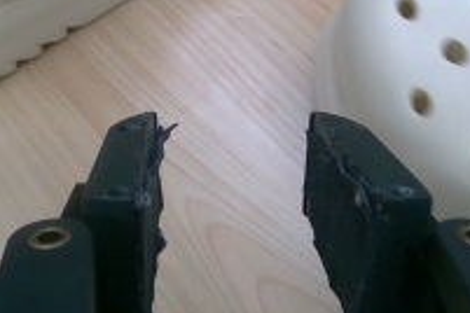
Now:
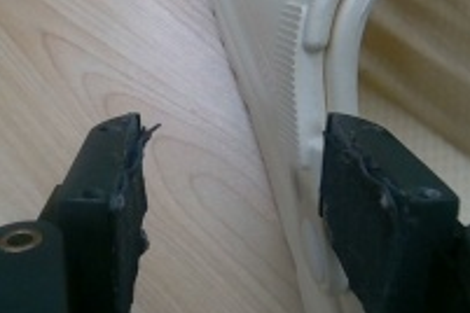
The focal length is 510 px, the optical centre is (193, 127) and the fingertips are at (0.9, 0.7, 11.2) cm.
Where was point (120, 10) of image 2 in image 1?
[223, 133]
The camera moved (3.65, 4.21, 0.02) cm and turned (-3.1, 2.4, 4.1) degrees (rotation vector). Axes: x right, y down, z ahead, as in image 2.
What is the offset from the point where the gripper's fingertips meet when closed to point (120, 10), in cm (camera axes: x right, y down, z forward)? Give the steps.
Same point in image 1: (223, 133)
Lens distortion: small
Without the rotation = (223, 133) rotated by (3.1, -2.4, -4.1) degrees = (201, 104)
Parallax in y = 104 - 10 = 94 px
Pixels from centre = 104 - 127 = -23 px
Depth = (focal length * move down - pixels from centre * move ahead) / parallax = (510 * 4.21 - (-23) * 0.02) / 94 = (2147.1 - (-0.46)) / 94 = 2147.56 / 94 = 22.8 cm
Right of the camera = (x - centre x) * depth / focal length = (120 - 193) * 22.8 / 510 = -3.3 cm
Down from the camera = (y - centre y) * depth / focal length = (10 - 127) * 22.8 / 510 = -5.2 cm
Offset = (right, down, depth) - fingertips = (-3.3, -5.2, 22.8) - (0.9, 0.7, 11.2) = (-4.2, -5.9, 11.6) cm
Between the fingers? no
